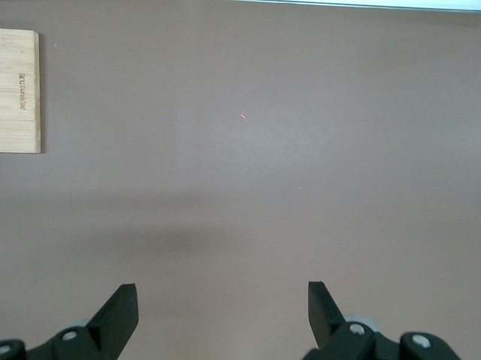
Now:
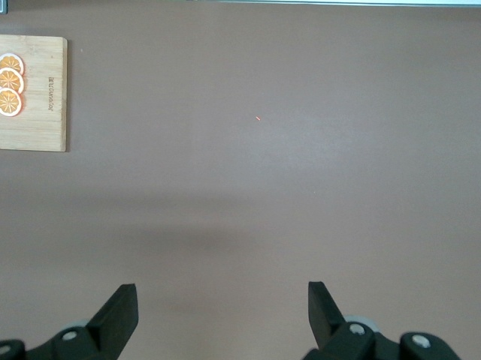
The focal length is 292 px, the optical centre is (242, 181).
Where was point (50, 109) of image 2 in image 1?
[22, 107]
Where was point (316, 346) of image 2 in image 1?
on the gripper
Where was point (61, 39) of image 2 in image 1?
[32, 33]
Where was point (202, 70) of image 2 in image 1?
[185, 67]
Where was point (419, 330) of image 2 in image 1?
[399, 315]
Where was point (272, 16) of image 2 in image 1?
[254, 14]
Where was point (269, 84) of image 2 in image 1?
[253, 82]
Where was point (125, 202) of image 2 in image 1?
[108, 205]
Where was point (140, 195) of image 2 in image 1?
[124, 196]
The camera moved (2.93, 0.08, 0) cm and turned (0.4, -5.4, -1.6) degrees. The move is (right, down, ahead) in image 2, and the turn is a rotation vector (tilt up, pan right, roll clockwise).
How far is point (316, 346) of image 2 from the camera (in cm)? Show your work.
Same point in image 1: it moves with the camera, so can't triangulate
Estimated depth ≈ 63.0 cm
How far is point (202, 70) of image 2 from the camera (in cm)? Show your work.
Same point in image 1: (185, 67)
Lens distortion: small
With the camera's turn undone = (185, 67) rotated by (-0.4, 5.4, 1.6) degrees = (216, 70)
Shift in x = 216 − 202 = 14 px
Pixels from centre = 216 − 242 = -26 px
Depth = (focal length × move right − pixels from centre × move ahead) / shift = (292 × 2.93 − (-26) × 0) / 14 = (855.56 − 0) / 14 = 855.56 / 14 = 61.1 cm
